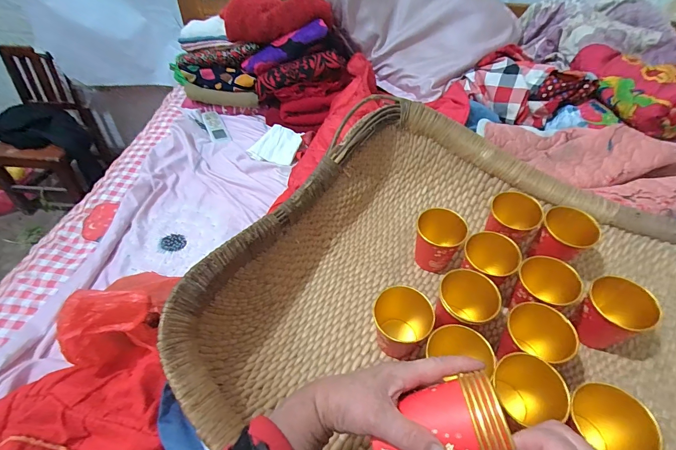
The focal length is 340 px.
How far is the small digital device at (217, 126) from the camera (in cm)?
97.0
